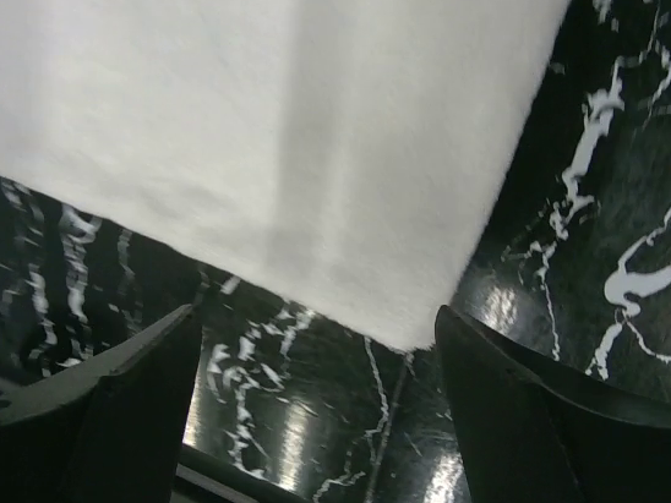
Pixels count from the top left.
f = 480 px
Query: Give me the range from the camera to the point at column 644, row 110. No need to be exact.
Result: The camera is 0.17 m from the point at column 644, row 110.
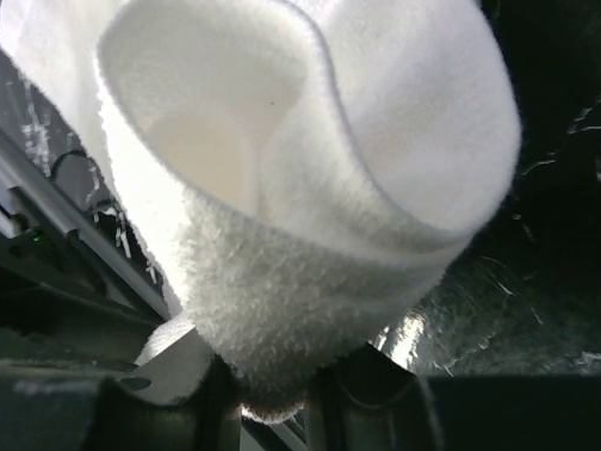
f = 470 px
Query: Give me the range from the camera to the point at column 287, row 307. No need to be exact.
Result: The camera is 0.08 m from the point at column 287, row 307.
